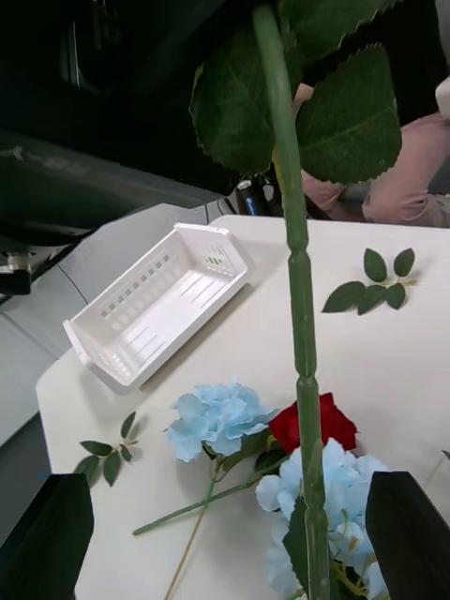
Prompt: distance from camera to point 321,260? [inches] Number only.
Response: 27.2

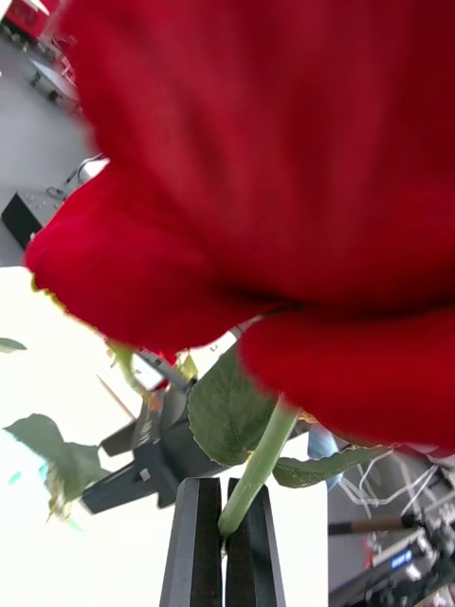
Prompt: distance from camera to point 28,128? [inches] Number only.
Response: 124.5

